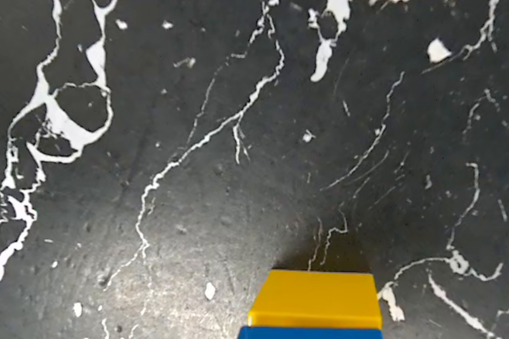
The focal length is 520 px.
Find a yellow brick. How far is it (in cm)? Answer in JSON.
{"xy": [303, 299], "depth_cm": 13.2}
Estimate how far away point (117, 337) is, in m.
0.165
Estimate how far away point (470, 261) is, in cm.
15.4
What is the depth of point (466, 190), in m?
0.151
